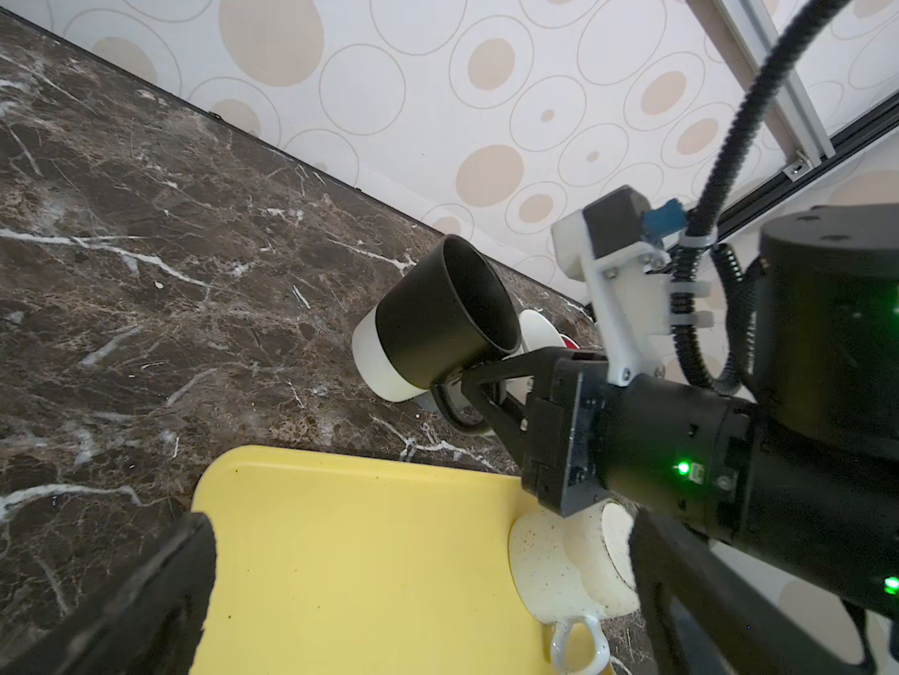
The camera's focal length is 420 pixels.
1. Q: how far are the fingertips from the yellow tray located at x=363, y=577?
Approximately 25.0 cm.
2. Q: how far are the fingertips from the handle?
Approximately 34.6 cm.
